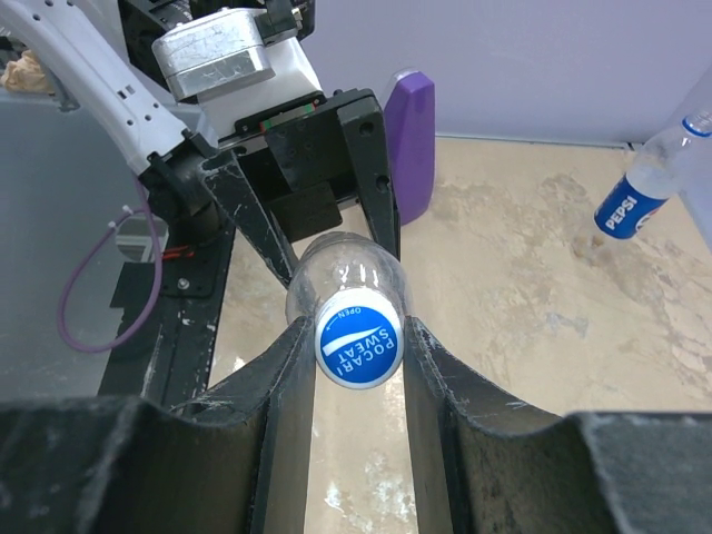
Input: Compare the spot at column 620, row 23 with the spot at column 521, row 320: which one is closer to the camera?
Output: spot at column 521, row 320
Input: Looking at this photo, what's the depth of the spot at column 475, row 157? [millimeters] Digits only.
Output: 728
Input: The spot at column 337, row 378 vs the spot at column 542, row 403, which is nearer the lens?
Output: spot at column 337, row 378
